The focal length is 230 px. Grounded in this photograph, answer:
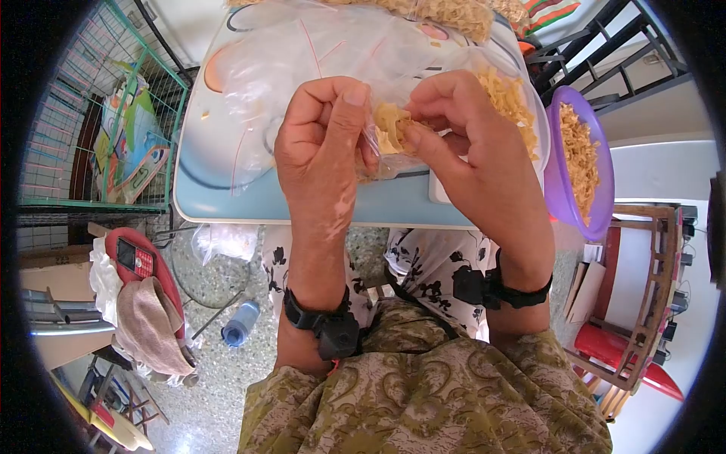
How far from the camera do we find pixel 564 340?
3.807ft

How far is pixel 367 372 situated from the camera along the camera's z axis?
0.689 ft

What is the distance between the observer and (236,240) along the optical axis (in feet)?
1.910

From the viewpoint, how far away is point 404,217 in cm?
30.9

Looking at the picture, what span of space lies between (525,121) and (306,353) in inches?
15.05

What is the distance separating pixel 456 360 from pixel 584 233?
37.4 cm

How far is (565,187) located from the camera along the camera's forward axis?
31.1cm

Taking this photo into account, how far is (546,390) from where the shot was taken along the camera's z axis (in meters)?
0.137

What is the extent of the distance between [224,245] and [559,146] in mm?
807

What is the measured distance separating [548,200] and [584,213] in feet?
0.561

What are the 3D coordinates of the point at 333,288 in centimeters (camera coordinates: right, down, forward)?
(-3.7, 5.8, 21.5)

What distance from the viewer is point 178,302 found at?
0.294 meters

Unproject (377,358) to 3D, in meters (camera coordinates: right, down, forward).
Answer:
(0.005, 0.147, 0.233)

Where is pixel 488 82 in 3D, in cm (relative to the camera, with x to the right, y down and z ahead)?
(14.0, -17.5, 21.6)

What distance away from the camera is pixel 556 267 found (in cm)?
101.0

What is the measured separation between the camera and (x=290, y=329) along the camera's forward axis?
0.222 meters
